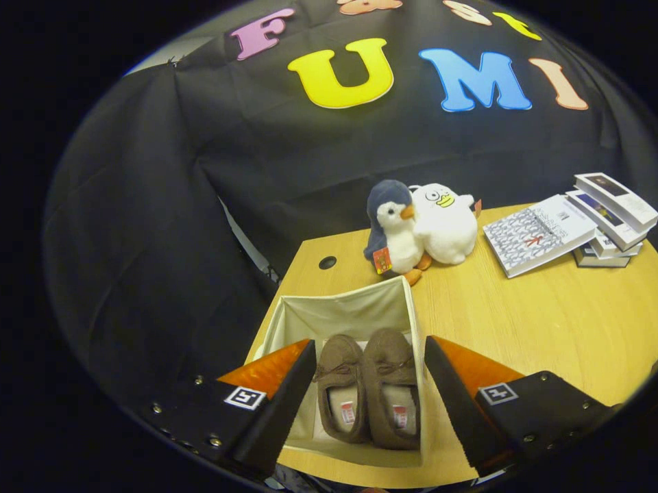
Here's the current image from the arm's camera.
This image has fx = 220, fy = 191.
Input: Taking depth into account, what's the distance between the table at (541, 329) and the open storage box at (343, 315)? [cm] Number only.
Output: 35.1
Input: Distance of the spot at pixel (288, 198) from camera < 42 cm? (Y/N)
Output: N
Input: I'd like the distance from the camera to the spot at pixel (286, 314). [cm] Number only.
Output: 33.3
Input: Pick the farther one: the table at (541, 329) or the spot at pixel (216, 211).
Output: spot at pixel (216, 211)
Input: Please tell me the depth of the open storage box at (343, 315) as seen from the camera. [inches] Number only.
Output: 12.8
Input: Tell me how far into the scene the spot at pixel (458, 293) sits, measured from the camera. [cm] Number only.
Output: 38.0
